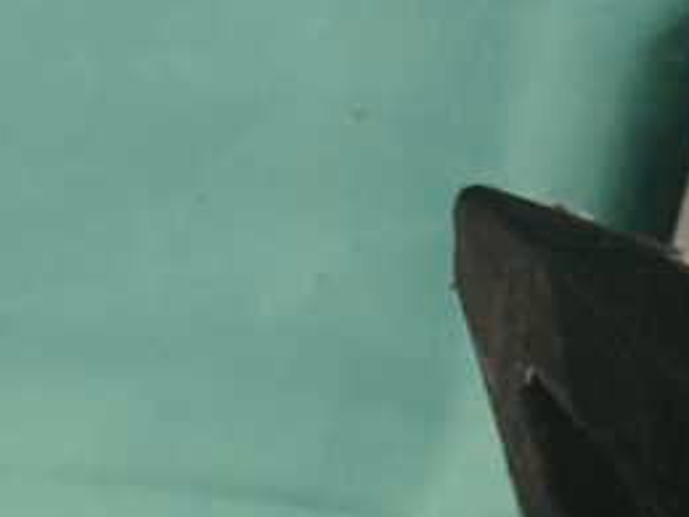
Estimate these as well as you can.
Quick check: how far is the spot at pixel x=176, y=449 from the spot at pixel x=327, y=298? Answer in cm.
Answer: 5.2
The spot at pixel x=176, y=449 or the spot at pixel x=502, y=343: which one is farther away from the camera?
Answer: spot at pixel x=176, y=449
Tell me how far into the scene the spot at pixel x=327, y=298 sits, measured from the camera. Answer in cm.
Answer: 38.7
